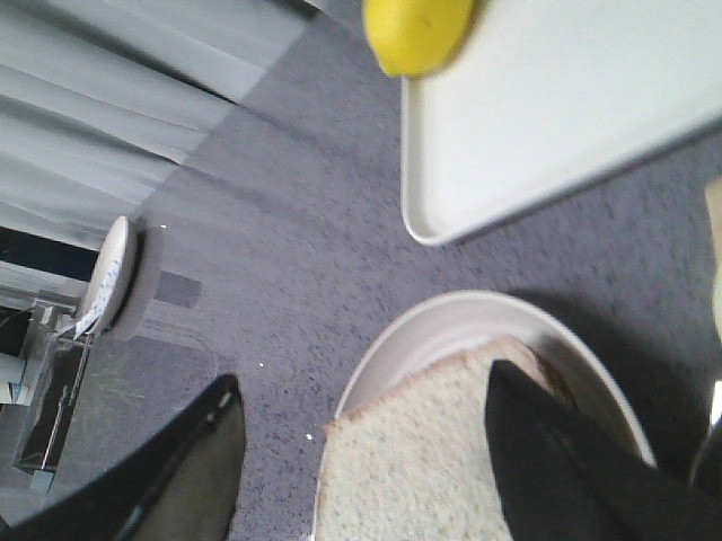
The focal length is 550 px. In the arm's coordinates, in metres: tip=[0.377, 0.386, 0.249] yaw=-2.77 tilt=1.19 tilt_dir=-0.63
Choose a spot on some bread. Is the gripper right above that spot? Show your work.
Bread: at (407, 476)
Going straight down, the gripper lands at: (700, 471)
Offset right in the picture ≈ -0.091 m
Offset up in the picture ≈ 0.008 m
Picture right, in the arm's axes = (cos(yaw), sin(yaw)) = (cos(-2.77), sin(-2.77)) = (-0.932, -0.363)
Picture up, in the arm's axes = (-sin(yaw), cos(yaw)) = (0.363, -0.932)
Move = offset right × picture right + offset up × picture up = -0.091 × (-0.932, -0.363) + 0.008 × (0.363, -0.932) = (0.088, 0.026) m
Target = tip + move = (0.377, 0.386) + (0.088, 0.026) = (0.465, 0.412) m
Distance to move = √(0.088² + 0.026²) = 0.092 m
Lined up (within 0.02 m)? 0.092 ≥ 0.02, so no
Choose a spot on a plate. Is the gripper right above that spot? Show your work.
Plate: at (452, 321)
Going straight down, the gripper lands at: (700, 471)
Offset right in the picture ≈ -0.086 m
Offset up in the picture ≈ 0.081 m
Picture right, in the arm's axes = (cos(yaw), sin(yaw)) = (cos(-2.77), sin(-2.77)) = (-0.932, -0.363)
Picture up, in the arm's axes = (-sin(yaw), cos(yaw)) = (0.363, -0.932)
Move = offset right × picture right + offset up × picture up = -0.086 × (-0.932, -0.363) + 0.081 × (0.363, -0.932) = (0.110, -0.044) m
Target = tip + move = (0.377, 0.386) + (0.110, -0.044) = (0.487, 0.342) m
Distance to move = √(0.110² + (-0.044)²) = 0.118 m
Lined up (within 0.02 m)? 0.118 ≥ 0.02, so no
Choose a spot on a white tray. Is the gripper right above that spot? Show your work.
White tray: at (560, 89)
Going straight down, the gripper lands at: (700, 471)
Offset right in the picture ≈ -0.009 m
Offset up in the picture ≈ 0.186 m
Picture right, in the arm's axes = (cos(yaw), sin(yaw)) = (cos(-2.77), sin(-2.77)) = (-0.932, -0.363)
Picture up, in the arm's axes = (-sin(yaw), cos(yaw)) = (0.363, -0.932)
Move = offset right × picture right + offset up × picture up = -0.009 × (-0.932, -0.363) + 0.186 × (0.363, -0.932) = (0.076, -0.170) m
Target = tip + move = (0.377, 0.386) + (0.076, -0.170) = (0.453, 0.216) m
Distance to move = √(0.076² + (-0.170)²) = 0.186 m
Lined up (within 0.02 m)? 0.186 ≥ 0.02, so no
